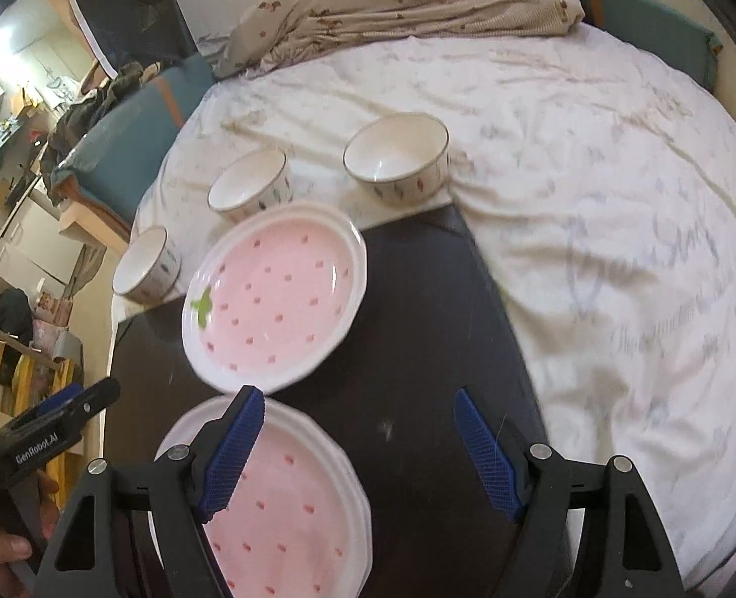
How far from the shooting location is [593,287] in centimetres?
18.9

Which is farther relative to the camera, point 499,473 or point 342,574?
point 342,574

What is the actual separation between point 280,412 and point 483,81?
1.682ft

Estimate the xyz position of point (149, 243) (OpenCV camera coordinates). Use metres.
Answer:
(-0.305, -0.080, 0.352)

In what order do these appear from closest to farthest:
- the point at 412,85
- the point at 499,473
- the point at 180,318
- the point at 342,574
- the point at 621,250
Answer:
the point at 499,473 < the point at 342,574 < the point at 621,250 < the point at 180,318 < the point at 412,85

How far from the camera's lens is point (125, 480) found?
0.054 m

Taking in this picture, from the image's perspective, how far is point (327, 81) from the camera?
532 mm

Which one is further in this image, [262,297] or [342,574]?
[262,297]

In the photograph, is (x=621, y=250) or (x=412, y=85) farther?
(x=412, y=85)

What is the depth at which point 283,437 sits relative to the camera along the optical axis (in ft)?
0.635

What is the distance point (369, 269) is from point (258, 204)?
0.486ft

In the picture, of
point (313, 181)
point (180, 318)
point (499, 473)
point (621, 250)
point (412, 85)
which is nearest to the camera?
point (499, 473)

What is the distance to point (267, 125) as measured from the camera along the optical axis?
47.3 centimetres

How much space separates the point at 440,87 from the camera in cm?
38.0

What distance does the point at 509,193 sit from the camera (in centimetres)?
25.6

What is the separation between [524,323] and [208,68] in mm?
1306

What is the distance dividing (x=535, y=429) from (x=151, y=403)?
0.363 m

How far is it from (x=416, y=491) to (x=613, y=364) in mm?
159

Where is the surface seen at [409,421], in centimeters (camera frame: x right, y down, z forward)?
(2.9, 8.4, 20.1)

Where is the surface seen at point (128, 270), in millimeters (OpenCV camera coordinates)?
(-336, -43, 341)

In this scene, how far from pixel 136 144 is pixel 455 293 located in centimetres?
70.3

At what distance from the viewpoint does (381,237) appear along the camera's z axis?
287 millimetres

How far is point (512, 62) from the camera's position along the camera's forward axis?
39.2 cm
